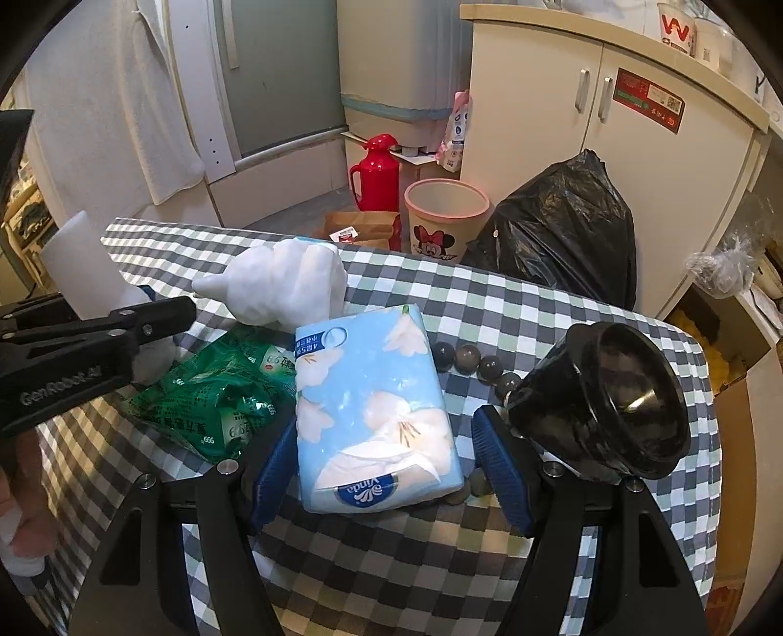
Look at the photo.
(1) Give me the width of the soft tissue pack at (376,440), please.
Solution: 4.9 centimetres
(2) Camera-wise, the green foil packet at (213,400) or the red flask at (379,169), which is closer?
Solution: The green foil packet
